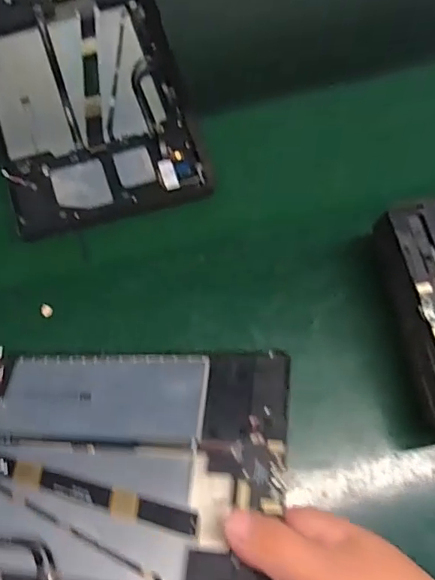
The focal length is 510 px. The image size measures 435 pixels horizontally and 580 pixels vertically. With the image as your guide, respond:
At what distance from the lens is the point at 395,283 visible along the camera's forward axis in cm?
37.9

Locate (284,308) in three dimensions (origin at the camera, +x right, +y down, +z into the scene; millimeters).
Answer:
(46, 18, 397)

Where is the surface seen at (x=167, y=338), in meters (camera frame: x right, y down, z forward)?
(-0.037, 0.037, 0.370)

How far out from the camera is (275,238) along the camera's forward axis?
429 millimetres

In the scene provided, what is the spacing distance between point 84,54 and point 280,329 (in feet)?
0.960

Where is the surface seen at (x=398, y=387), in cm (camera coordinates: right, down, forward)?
(12.0, 7.0, 36.5)

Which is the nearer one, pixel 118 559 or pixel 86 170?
pixel 118 559

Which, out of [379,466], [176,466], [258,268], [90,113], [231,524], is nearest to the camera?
[231,524]

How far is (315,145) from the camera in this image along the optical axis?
477 millimetres

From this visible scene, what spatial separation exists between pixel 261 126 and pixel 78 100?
154mm

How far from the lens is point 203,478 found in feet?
0.834

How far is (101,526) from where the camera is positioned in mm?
244

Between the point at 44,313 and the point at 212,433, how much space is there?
0.176 m

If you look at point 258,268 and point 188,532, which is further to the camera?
point 258,268

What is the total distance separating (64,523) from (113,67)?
384 millimetres

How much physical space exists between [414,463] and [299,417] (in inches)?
3.18

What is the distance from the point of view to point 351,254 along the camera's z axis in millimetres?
420

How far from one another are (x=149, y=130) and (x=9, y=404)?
0.831 ft

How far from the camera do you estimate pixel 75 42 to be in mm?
487

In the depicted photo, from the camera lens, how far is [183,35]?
638mm

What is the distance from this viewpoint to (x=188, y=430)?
0.899 feet

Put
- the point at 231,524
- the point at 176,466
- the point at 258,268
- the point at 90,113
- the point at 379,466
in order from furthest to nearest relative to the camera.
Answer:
the point at 90,113 > the point at 258,268 > the point at 379,466 > the point at 176,466 > the point at 231,524

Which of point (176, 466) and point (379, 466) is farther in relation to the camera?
point (379, 466)
